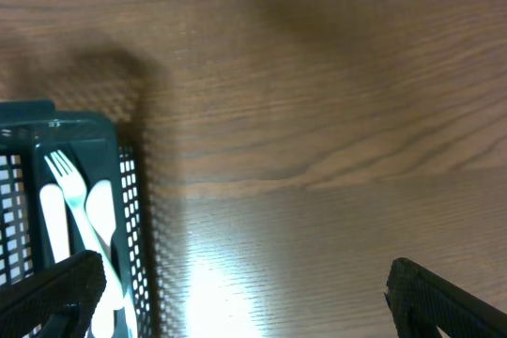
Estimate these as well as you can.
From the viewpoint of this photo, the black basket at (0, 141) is 24.9 cm away.
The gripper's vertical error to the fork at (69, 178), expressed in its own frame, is 5.8 cm down.
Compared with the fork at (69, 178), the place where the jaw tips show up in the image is lower.
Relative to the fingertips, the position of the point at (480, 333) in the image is lower.
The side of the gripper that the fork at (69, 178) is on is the left.
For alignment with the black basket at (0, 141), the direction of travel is left.
